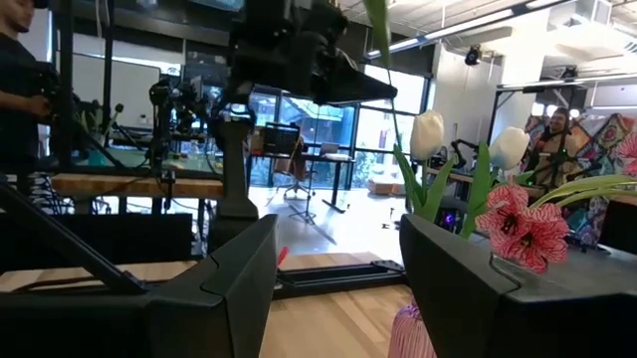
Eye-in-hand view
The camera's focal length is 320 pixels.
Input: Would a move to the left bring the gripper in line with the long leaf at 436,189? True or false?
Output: False
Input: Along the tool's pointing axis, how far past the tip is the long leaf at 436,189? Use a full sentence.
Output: Along the gripper's pointing direction, the long leaf at 436,189 lies ahead of the fingertips by 0.210 m.
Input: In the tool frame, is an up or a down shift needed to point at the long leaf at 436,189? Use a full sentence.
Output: In the gripper's own frame, the vertical direction toward the long leaf at 436,189 is down.
